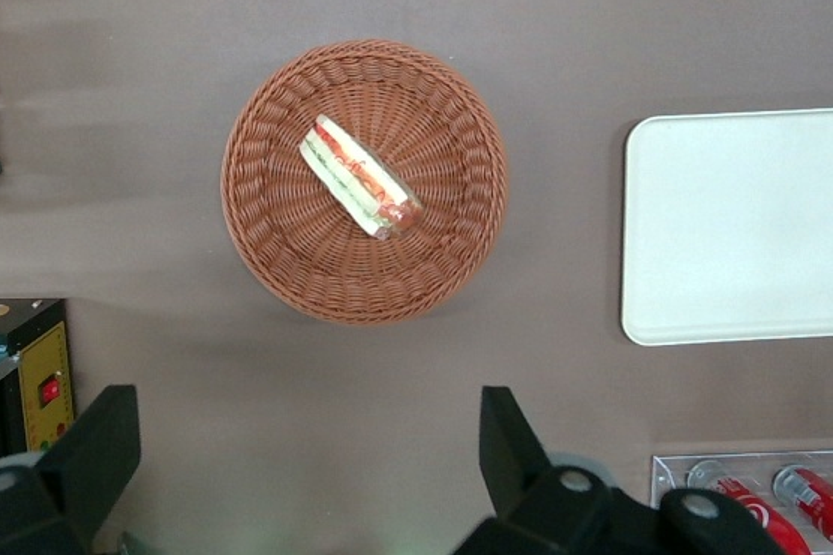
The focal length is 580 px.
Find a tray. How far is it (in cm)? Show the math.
Position in the image: (728, 215)
Opposite edges: (727, 114), (727, 339)
Span in pixels = 339 - 114 = 225 px
Actual span ≈ 25.3 cm
Distance from the camera = focal length * actual span / span in pixels = 580 * 25.3 / 225 = 65.2 cm
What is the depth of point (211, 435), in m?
0.664
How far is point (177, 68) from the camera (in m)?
0.602
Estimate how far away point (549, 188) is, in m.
0.630
